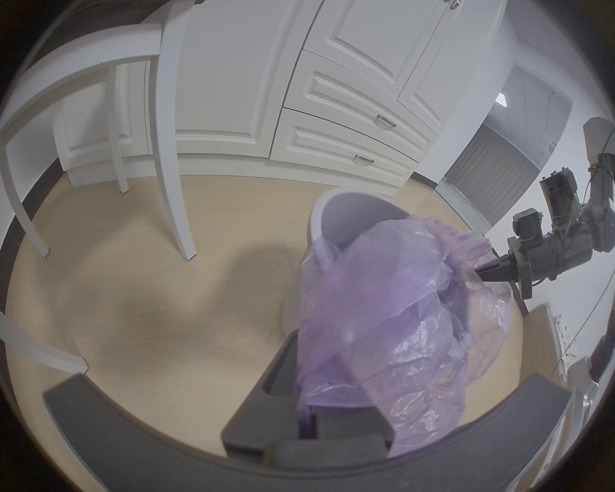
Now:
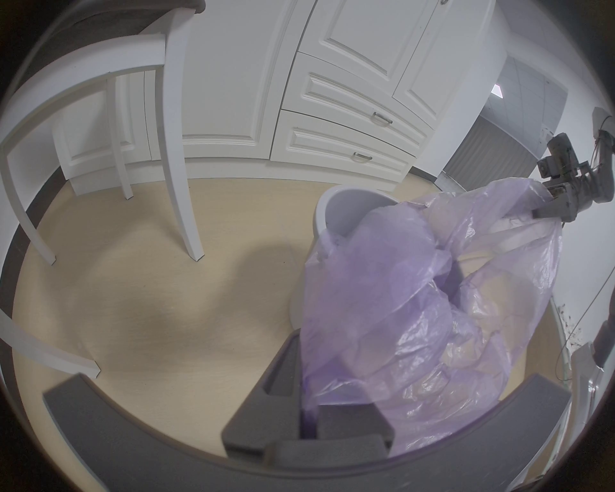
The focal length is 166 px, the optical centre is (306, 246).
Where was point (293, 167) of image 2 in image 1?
[293, 167]
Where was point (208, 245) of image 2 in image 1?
[201, 244]
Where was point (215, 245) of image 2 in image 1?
[208, 244]
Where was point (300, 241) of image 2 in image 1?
[296, 244]
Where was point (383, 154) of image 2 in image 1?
[385, 158]
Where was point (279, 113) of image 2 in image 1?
[280, 111]
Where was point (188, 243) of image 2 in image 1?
[180, 242]
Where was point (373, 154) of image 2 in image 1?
[375, 158]
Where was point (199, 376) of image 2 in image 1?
[187, 379]
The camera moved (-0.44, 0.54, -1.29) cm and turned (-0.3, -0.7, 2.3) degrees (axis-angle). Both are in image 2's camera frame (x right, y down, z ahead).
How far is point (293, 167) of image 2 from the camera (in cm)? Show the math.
In image 1: (293, 167)
Lens distortion: small
With the camera's turn undone = (293, 167) rotated by (0.3, 0.7, -2.3) degrees = (292, 167)
Shift in x = 292 - 293 = -1 px, too small to triangulate
Depth by eye ≈ 61.6 cm
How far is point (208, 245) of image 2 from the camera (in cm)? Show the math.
In image 1: (201, 244)
Lens distortion: too large to triangulate
Depth by eye ≈ 36.2 cm
